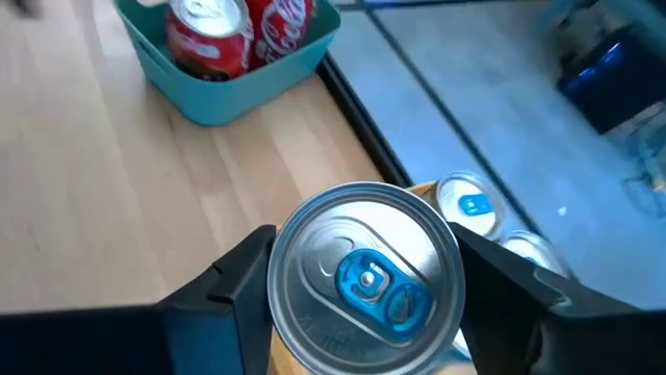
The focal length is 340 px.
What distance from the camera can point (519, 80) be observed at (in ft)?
7.317

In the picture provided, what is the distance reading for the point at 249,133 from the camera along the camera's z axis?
36.3 centimetres

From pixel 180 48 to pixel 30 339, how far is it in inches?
10.76

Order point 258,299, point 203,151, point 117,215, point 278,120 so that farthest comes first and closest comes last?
point 278,120 > point 203,151 > point 117,215 > point 258,299

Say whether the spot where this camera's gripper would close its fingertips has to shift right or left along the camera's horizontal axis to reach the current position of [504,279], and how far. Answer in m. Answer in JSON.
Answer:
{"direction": "right", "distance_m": 0.028}

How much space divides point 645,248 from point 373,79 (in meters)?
1.711

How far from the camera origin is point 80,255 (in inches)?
10.26

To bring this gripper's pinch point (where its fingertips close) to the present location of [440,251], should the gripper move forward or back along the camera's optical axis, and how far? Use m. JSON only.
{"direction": "back", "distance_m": 0.020}

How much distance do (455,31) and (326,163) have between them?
2.300m

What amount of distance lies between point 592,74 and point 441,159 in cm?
141.2

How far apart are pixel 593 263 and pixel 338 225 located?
202.6 cm

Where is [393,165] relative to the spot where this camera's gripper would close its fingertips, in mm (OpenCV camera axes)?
(59, -42, 274)

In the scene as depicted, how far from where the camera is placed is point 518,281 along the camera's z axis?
71 millimetres

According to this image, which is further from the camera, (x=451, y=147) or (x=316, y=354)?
(x=451, y=147)

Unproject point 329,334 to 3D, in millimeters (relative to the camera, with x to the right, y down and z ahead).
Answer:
(-1, 37, 84)

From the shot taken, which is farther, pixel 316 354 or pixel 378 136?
pixel 378 136

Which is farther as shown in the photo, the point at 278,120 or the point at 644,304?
the point at 644,304

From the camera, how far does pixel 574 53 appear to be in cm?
257.3

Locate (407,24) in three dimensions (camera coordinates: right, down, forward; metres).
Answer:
(0.473, -1.017, 2.122)

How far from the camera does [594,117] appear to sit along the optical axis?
7.295 feet

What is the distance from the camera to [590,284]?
1.555 meters

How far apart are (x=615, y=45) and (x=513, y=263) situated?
273.4 centimetres

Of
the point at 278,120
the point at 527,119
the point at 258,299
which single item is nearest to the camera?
the point at 258,299

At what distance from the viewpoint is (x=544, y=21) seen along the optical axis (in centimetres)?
265.7

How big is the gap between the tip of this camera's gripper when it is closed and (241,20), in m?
0.230

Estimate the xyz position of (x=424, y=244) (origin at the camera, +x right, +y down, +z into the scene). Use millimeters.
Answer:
(24, 15, 90)

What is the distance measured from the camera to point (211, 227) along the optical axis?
30.3cm
